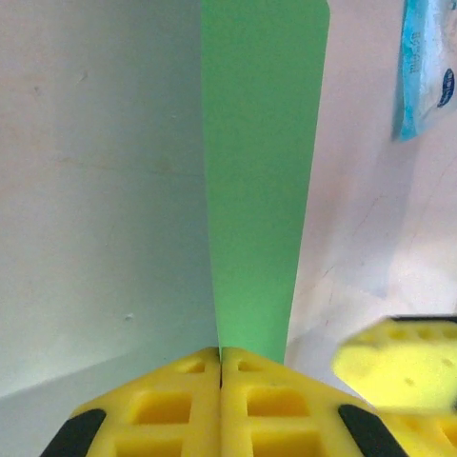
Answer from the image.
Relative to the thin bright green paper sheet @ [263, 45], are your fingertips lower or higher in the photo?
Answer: Lower.
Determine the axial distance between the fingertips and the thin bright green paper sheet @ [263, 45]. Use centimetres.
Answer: 6.4 centimetres.
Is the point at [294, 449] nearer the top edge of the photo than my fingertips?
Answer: No.
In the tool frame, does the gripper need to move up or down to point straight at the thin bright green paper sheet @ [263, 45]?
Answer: Up.
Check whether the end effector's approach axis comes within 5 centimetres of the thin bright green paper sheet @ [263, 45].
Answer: No.
